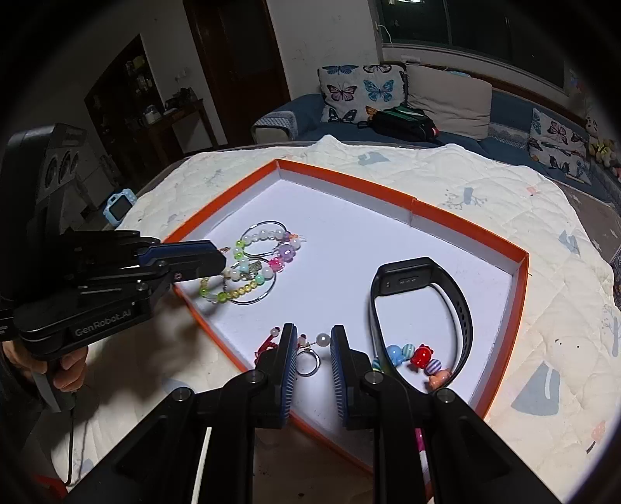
camera-to-surface at (431, 119) distance	118.9 cm.
camera depth of the surface at (361, 176)	28.1 cm.
closest to lens, the surface at (209, 129) or the surface at (326, 384)	The surface at (326, 384).
estimated depth of the surface at (432, 131)	108.9 cm.
the surface at (266, 276) depth	19.9 cm.
camera-to-surface at (233, 334) distance	17.0 cm.
the surface at (209, 129) → the surface at (361, 176) length	263.2 cm.
the surface at (431, 119) distance from the surface at (326, 384)	166.9 cm.
